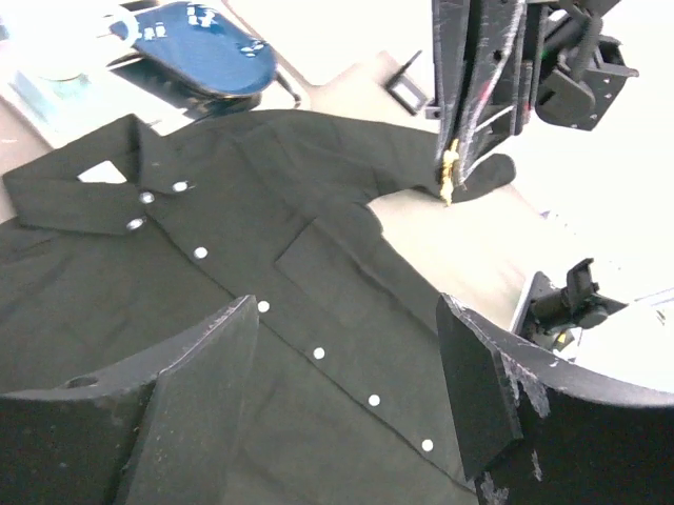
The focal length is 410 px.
- Which is closer to the camera if you compare the surface at (569, 134) and the surface at (609, 99)?
- The surface at (609, 99) is nearer the lens.
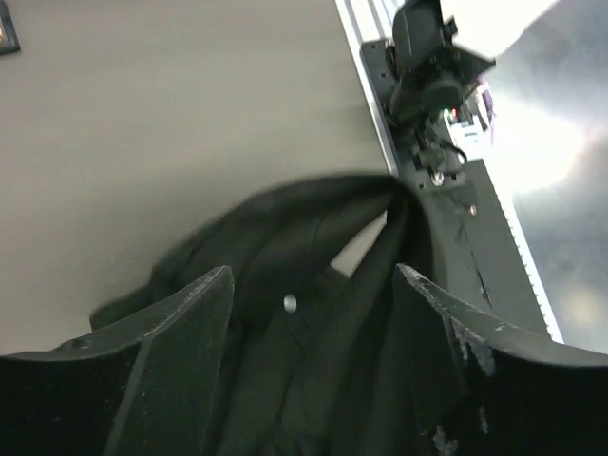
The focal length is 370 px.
- Which is closer to the camera if you compare the surface at (372, 324) and the surface at (425, 403)?
- The surface at (425, 403) is nearer the lens.
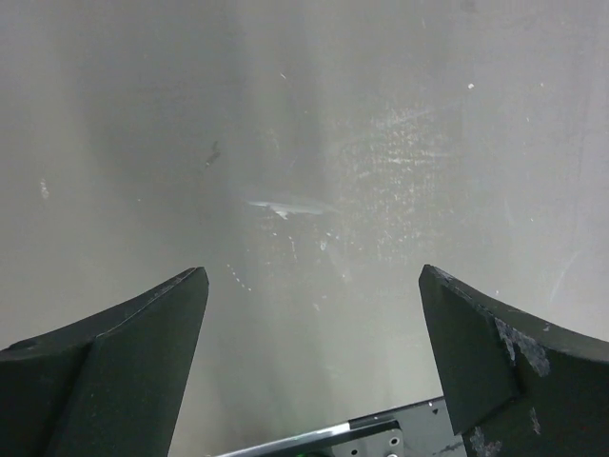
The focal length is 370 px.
- Which is closer to the camera if you compare the surface at (472, 232) and the surface at (505, 382)?
- The surface at (505, 382) is nearer the lens.
